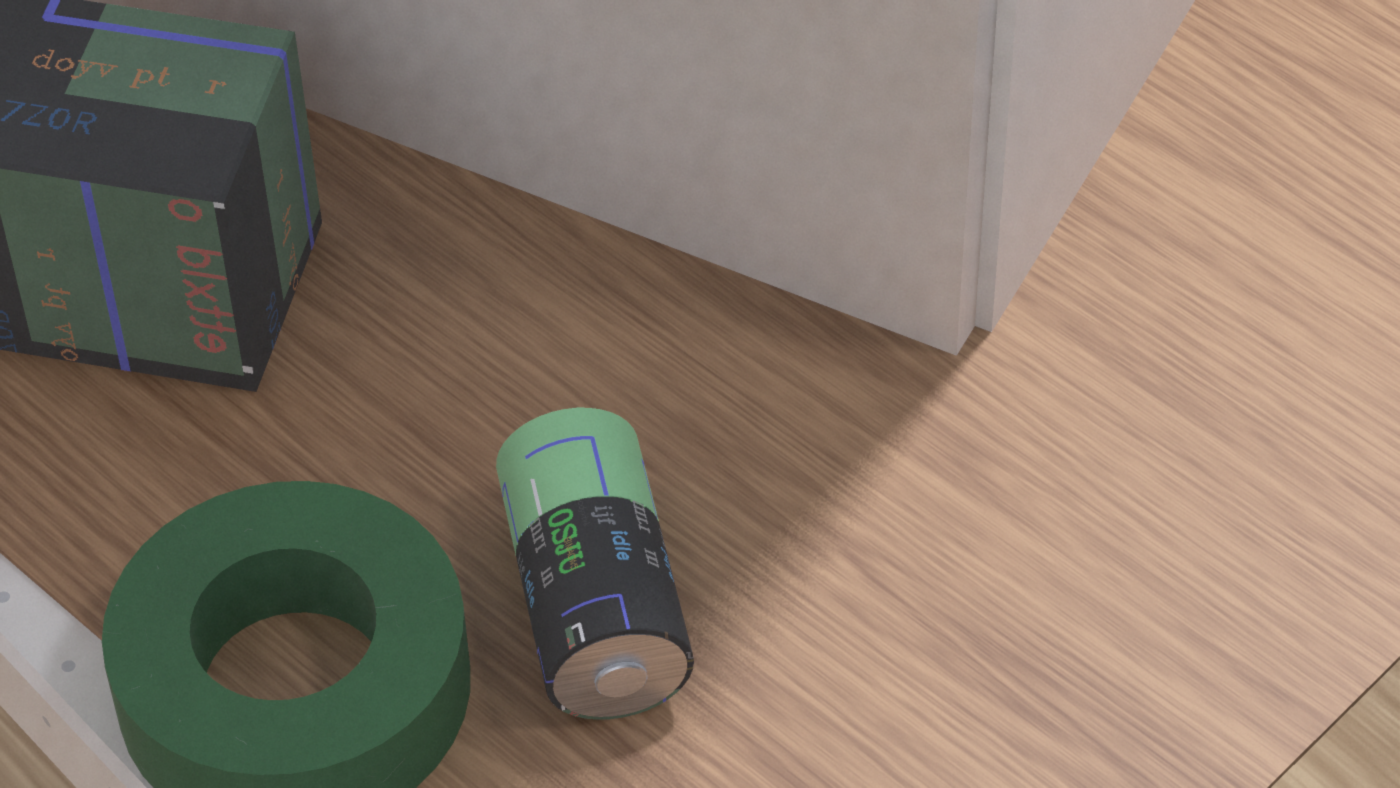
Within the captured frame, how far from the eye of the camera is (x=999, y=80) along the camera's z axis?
62.2 centimetres

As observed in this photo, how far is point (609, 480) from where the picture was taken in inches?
24.38

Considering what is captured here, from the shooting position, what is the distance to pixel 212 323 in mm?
652

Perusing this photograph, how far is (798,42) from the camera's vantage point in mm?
627

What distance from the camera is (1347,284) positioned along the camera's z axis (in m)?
0.679

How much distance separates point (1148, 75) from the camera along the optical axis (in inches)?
28.14

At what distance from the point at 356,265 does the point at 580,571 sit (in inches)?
4.21

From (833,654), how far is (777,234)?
0.088m

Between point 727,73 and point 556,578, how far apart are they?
100mm

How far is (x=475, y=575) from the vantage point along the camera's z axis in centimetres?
63.8

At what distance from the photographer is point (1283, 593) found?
24.91 inches

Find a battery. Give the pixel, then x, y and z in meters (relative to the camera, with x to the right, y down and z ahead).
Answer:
(593, 564), at (-0.018, 0.029, 0.607)

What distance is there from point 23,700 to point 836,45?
0.187 m

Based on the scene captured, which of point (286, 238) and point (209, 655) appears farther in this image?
point (286, 238)

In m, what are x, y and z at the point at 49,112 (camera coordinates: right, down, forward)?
(-0.117, -0.051, 0.638)

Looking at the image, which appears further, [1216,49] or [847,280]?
[1216,49]

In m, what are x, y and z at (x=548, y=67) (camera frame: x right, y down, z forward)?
(-0.028, -0.061, 0.666)
